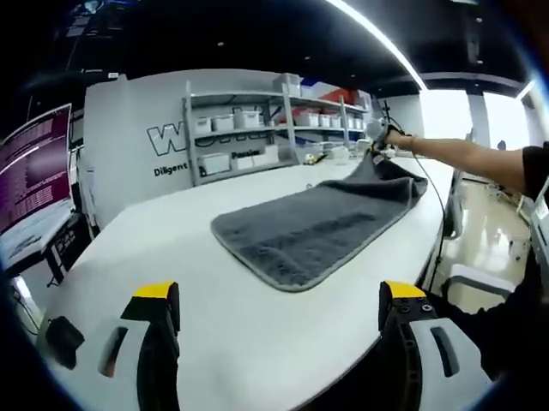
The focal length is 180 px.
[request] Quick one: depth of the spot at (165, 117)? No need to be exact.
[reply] 2.1 m
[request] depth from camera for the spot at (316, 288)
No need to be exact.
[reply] 0.2 m
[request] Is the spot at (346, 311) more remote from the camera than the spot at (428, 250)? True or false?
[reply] false
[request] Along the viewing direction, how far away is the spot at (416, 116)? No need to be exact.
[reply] 4.2 m
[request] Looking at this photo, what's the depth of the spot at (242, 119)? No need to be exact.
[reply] 2.3 m
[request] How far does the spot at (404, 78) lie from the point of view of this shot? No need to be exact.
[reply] 3.2 m
